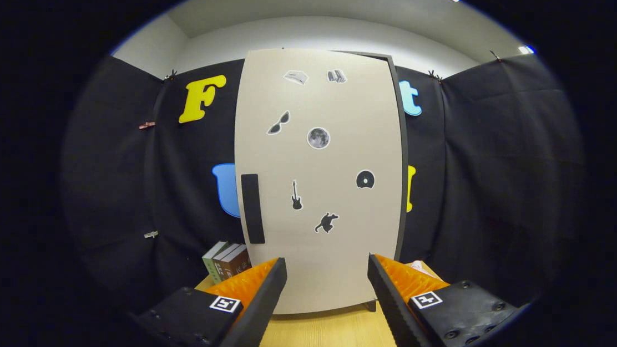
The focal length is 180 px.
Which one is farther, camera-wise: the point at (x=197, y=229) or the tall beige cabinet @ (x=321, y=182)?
the point at (x=197, y=229)
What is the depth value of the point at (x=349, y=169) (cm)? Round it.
33 centimeters
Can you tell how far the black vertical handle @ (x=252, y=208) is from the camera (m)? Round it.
0.30 meters
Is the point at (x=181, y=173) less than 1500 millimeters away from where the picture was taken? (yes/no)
yes
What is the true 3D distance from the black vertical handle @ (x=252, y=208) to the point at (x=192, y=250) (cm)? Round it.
79 centimeters
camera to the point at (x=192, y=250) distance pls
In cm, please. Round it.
74 centimeters
